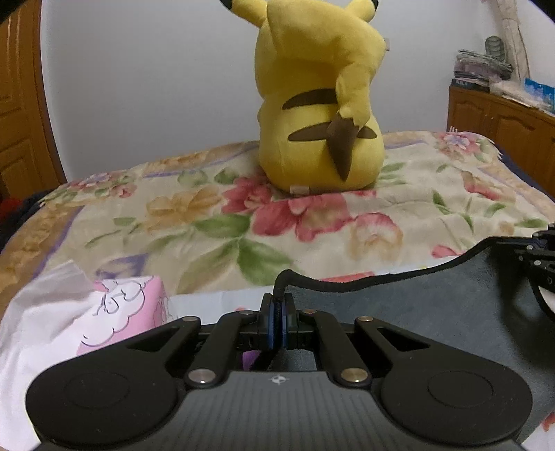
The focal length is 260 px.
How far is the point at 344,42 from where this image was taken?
27.5 cm

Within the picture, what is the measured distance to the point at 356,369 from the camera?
61 mm

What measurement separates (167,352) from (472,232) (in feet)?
1.336

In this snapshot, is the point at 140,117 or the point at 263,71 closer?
the point at 263,71

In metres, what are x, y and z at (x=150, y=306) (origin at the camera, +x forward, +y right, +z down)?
(0.148, -0.084, 0.043)

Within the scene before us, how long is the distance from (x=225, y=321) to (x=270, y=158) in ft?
1.188

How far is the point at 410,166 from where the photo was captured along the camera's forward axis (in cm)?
51.0

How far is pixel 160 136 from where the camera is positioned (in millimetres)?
1210

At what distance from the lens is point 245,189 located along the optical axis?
0.452 m

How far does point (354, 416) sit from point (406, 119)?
68.00 inches

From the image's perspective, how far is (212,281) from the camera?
10.73 inches

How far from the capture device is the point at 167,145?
1.245m

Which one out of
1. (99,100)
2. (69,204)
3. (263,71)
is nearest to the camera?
(263,71)

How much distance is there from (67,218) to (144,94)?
40.64 inches

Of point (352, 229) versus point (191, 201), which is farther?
point (191, 201)

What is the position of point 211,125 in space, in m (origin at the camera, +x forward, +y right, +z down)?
(1.232, -0.360, -0.603)

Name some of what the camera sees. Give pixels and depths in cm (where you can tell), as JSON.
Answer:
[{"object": "grey towel", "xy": [416, 295]}, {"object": "floral blanket", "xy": [208, 222], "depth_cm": 36.9}]

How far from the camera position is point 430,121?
137.8 cm
